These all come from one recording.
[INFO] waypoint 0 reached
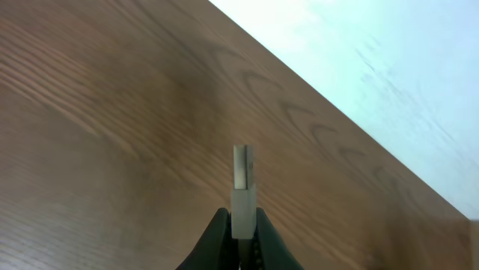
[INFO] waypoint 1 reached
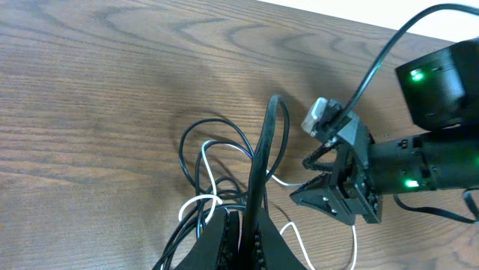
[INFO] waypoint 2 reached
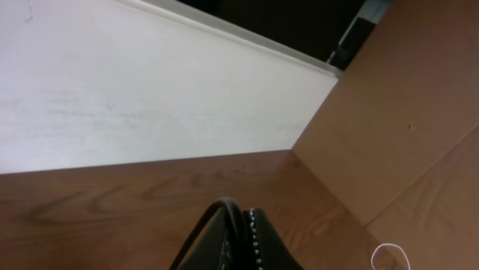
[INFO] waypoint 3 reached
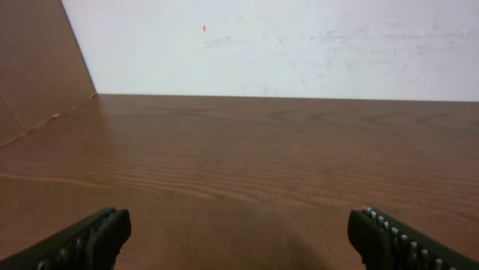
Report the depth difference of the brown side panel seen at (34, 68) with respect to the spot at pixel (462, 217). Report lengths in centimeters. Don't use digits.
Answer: Twenty-five centimetres.
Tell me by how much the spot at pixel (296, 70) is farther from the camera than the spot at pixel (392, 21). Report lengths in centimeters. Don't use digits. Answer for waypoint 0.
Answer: Sixteen centimetres.
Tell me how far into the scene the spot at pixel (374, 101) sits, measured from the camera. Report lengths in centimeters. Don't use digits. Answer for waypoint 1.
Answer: Fifty-two centimetres.
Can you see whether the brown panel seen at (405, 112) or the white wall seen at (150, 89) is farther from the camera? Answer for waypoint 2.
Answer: The brown panel.
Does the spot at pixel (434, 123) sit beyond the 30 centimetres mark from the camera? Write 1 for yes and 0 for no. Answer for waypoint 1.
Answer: 0
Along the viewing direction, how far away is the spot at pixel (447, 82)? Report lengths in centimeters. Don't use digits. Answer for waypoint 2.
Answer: Sixty-nine centimetres.
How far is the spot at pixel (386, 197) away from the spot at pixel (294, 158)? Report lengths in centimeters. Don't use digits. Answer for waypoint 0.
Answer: Thirty-three centimetres.
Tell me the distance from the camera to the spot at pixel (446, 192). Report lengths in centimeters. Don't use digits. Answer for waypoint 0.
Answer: Seventy-nine centimetres.
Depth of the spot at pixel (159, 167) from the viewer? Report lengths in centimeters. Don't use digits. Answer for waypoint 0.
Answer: Thirty-eight centimetres.
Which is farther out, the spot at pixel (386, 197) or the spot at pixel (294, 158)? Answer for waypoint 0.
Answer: The spot at pixel (386, 197).
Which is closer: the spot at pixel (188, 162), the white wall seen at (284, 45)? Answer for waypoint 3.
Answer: The spot at pixel (188, 162).
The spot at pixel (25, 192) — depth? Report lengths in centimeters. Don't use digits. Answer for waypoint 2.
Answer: Forty-three centimetres.
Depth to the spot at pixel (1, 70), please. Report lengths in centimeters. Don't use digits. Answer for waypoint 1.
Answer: Thirty centimetres.
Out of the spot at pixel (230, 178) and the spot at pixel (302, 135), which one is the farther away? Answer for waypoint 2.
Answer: The spot at pixel (302, 135).
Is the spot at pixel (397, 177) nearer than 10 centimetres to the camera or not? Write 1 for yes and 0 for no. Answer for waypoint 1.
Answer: 0
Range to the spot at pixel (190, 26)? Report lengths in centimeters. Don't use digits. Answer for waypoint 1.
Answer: Forty-two centimetres.
